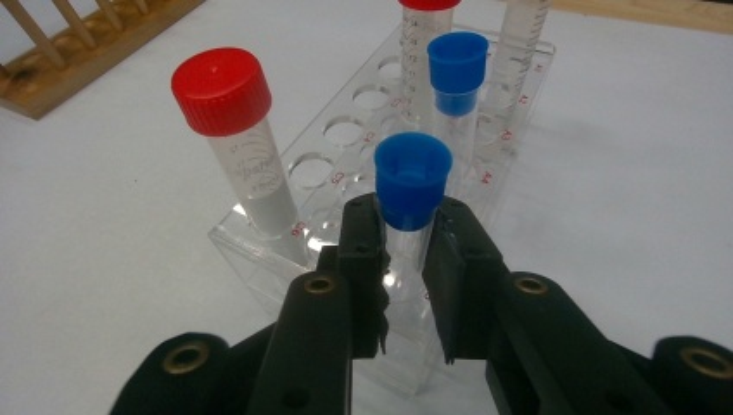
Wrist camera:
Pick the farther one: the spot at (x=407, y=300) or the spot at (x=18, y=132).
the spot at (x=18, y=132)
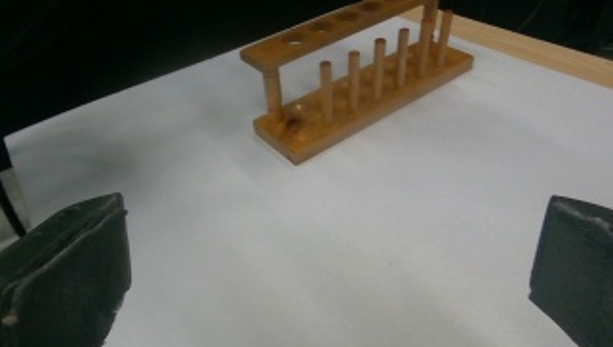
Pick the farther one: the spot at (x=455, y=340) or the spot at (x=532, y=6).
the spot at (x=532, y=6)
